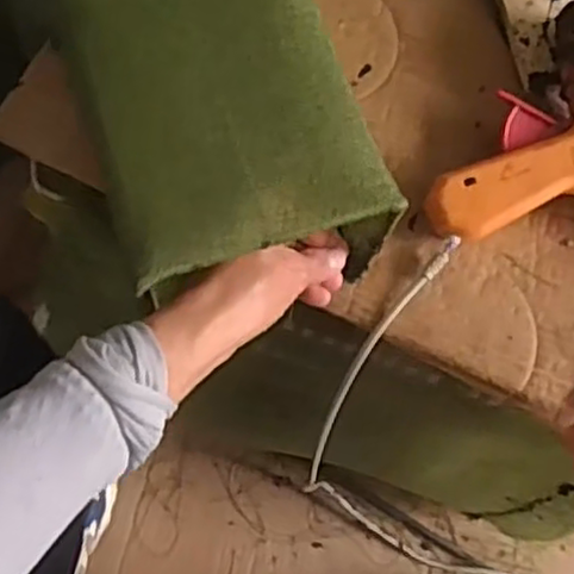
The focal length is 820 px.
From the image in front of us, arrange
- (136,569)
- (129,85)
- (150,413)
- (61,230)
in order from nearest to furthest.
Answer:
(150,413)
(129,85)
(61,230)
(136,569)

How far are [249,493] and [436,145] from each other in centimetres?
41.3

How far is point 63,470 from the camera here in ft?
1.106

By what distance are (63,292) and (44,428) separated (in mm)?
279

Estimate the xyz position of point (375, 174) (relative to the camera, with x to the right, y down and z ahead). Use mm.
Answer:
(44, -56, 404)

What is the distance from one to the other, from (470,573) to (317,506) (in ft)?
0.516

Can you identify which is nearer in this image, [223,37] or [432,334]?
[223,37]

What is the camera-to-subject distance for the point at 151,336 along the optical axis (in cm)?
36.6

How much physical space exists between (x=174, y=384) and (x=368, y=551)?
1.651 ft

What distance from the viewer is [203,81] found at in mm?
413

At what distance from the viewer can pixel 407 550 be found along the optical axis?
0.811 meters

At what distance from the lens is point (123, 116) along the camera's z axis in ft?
1.353

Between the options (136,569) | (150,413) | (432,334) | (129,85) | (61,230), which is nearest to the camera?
(150,413)

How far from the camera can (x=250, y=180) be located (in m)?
0.398

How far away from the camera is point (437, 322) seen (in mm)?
531

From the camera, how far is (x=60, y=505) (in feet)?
1.135

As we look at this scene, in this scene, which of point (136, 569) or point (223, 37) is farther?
point (136, 569)

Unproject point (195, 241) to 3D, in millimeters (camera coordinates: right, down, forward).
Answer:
(-43, -22, 388)

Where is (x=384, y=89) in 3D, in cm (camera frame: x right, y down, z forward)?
(7.0, -14.1, 58.4)

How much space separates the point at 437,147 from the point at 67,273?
0.281 meters

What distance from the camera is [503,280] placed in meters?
0.546

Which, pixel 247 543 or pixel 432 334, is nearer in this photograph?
pixel 432 334

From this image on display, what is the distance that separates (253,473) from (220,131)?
1.620 ft
